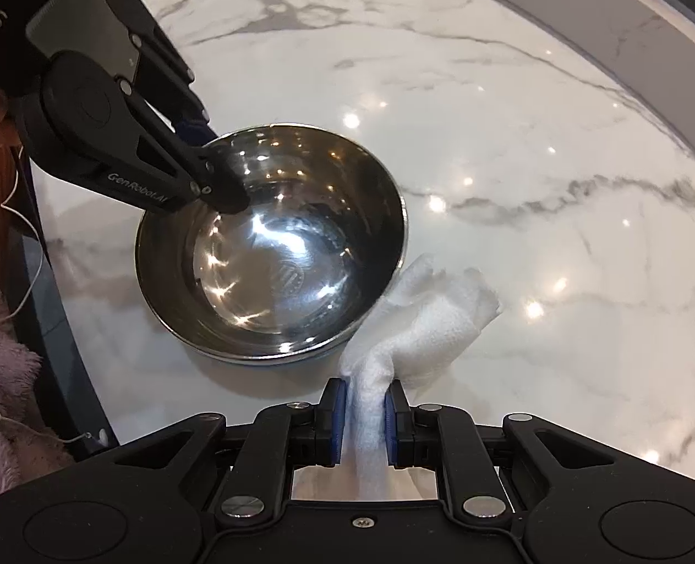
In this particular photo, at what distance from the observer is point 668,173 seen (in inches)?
12.48

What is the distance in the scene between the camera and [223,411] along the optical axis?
22.2cm

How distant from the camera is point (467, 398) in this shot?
0.743 feet

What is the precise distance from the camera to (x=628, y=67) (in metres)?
0.373

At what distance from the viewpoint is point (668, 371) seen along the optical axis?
23.0cm

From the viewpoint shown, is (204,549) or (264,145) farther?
(264,145)

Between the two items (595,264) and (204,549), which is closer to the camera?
(204,549)

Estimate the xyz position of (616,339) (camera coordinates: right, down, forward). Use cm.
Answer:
(18.6, 4.0, 24.1)

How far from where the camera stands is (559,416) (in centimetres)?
22.0

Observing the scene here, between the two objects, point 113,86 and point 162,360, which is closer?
point 113,86

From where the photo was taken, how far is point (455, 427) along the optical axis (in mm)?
88

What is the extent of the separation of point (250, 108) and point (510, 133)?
0.227 m

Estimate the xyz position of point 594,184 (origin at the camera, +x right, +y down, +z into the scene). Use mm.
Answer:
(211, -85, 302)

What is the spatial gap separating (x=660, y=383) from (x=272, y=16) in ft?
1.740

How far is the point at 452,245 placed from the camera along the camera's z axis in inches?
10.67

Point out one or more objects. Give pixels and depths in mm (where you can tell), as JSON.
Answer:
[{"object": "thin white cable", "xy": [42, 254]}, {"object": "crumpled white paper towel", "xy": [422, 316], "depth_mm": 144}]

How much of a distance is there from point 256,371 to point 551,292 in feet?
0.651

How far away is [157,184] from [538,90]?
0.375m
